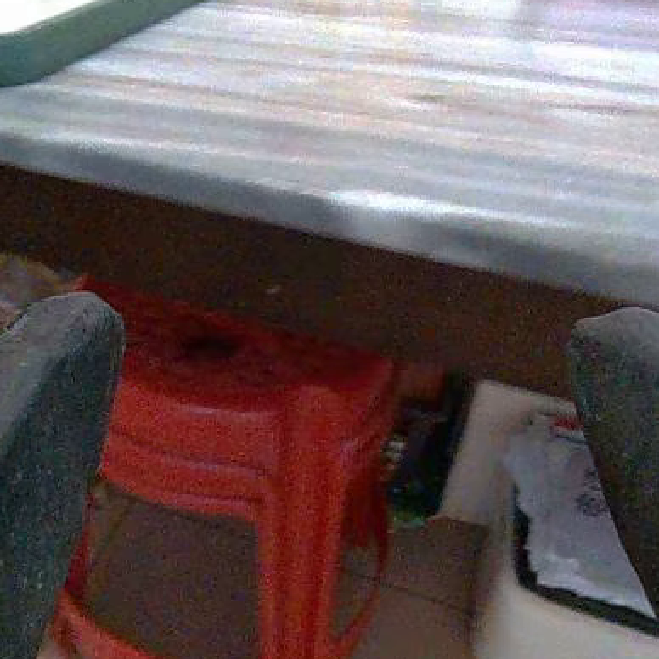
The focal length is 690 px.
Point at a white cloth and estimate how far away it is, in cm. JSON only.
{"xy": [574, 549], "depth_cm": 64.0}
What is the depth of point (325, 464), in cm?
51.4
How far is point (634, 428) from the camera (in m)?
0.08
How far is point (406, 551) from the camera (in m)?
0.91
